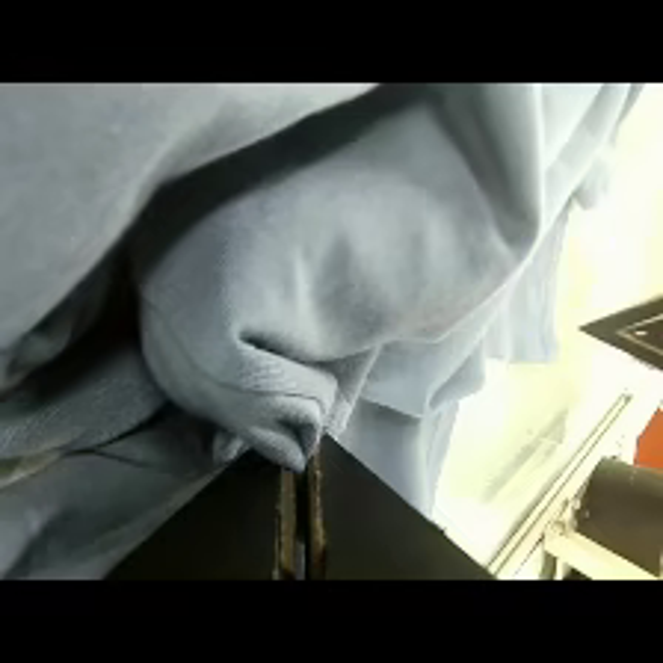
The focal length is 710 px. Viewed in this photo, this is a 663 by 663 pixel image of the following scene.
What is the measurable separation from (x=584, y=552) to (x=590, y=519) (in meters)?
0.04

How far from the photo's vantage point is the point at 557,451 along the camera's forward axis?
1.827 feet

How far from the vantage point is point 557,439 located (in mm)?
549

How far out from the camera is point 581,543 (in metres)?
0.56

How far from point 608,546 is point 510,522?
119mm

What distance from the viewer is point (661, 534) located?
1.768 ft

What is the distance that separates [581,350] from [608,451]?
170mm

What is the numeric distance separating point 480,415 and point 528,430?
3.66 inches

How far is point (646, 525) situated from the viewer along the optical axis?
0.55 metres

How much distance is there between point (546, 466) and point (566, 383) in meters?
0.07

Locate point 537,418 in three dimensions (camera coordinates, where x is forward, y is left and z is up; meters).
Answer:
(0.499, -0.160, -0.053)

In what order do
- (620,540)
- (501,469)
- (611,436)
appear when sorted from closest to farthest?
(501,469)
(620,540)
(611,436)

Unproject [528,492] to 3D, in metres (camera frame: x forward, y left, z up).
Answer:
(0.518, -0.160, -0.109)

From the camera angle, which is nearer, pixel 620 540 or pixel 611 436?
pixel 620 540

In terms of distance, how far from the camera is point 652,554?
0.54 meters

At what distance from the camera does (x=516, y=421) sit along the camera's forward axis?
18.28 inches

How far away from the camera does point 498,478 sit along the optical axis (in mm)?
460

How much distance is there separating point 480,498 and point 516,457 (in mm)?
55

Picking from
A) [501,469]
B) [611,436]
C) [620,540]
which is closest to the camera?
[501,469]

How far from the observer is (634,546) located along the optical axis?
0.55 m

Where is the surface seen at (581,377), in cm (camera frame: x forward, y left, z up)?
(56.7, -21.7, -2.7)

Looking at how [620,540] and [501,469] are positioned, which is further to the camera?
[620,540]
